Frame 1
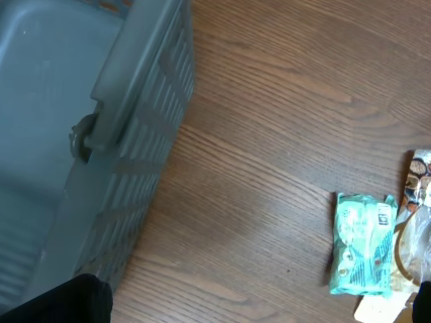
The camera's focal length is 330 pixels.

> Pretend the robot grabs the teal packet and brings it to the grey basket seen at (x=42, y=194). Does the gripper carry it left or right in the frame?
Left.
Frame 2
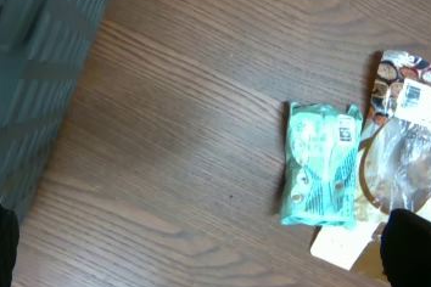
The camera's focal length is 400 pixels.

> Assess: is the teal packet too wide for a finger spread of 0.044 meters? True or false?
True.
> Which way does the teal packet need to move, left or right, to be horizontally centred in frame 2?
Left.
